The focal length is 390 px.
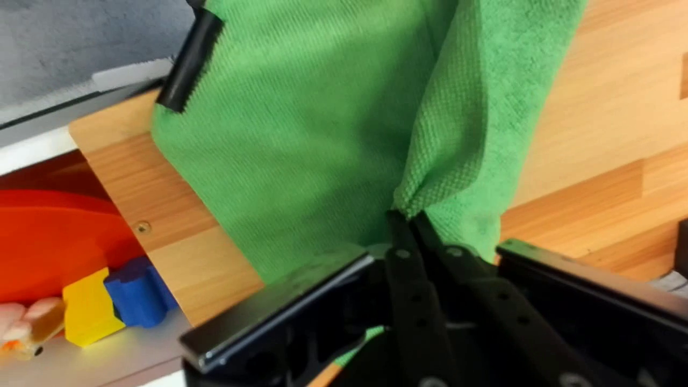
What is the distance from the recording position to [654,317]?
9.5 cm

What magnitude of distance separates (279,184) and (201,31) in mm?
81

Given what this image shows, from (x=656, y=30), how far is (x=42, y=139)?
341mm

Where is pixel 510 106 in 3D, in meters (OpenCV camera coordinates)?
(0.075, -0.041, 0.180)

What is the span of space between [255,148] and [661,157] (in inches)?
10.36

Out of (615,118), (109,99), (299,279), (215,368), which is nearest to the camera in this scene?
(215,368)

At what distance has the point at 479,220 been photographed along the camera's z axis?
0.184 meters

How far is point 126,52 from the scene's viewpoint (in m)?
0.811

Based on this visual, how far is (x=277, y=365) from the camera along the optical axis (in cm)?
8.6

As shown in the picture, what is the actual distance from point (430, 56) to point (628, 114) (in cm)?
14.3

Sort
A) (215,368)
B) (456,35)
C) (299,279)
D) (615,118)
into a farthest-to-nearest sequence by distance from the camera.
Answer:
(615,118) > (456,35) > (299,279) > (215,368)

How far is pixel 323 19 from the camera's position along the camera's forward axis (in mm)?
186

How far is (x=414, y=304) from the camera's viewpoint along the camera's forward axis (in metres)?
0.095

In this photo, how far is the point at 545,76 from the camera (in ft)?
0.599

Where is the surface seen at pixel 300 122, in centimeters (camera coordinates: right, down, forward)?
(-2.3, -3.7, 20.1)

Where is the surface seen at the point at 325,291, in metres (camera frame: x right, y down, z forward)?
(-0.005, 0.026, 0.107)

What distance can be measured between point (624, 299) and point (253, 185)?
0.165 meters

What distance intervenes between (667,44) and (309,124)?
0.701ft

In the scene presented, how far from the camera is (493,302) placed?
9.6cm

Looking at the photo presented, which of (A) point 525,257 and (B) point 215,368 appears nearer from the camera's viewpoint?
(B) point 215,368

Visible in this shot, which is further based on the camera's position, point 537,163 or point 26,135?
point 537,163

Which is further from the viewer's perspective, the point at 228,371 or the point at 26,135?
the point at 26,135

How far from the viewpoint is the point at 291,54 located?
18.9 cm
